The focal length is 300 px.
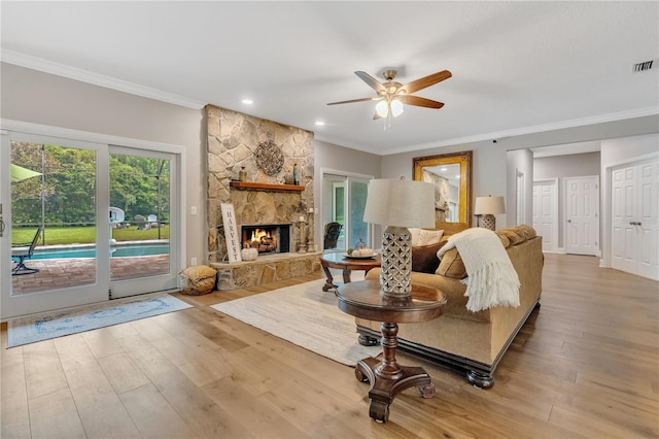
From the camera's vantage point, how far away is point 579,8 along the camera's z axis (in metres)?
2.35

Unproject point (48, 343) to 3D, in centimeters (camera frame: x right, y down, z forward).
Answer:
(-240, 106, 260)

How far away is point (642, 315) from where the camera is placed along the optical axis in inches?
131

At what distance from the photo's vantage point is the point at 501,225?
6.14m

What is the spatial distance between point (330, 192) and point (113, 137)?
163 inches

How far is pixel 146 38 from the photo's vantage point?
2799mm

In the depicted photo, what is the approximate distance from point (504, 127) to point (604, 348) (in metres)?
4.29

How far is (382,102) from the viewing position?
3.41 metres

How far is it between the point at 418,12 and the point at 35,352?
4.08 metres

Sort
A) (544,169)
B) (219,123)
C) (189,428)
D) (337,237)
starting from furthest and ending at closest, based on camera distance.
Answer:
(544,169), (337,237), (219,123), (189,428)

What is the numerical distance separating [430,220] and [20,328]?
3892 millimetres

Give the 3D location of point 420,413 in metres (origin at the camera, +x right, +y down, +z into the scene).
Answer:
(0.51, 1.10, 1.71)

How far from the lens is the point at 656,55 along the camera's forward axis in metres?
3.03

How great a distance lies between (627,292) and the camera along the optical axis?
14.2 feet

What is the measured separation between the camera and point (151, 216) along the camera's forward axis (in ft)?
13.7

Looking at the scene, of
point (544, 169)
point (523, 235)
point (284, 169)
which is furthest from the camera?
point (544, 169)

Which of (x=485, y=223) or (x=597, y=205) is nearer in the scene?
(x=485, y=223)

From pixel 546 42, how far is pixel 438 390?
3.16 m

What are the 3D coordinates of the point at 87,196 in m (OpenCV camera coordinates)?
(-2.87, -0.27, 3.59)

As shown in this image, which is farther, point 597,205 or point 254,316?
point 597,205

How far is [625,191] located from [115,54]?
8445 mm

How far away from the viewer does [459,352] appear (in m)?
2.05

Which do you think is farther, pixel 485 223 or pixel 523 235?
pixel 485 223
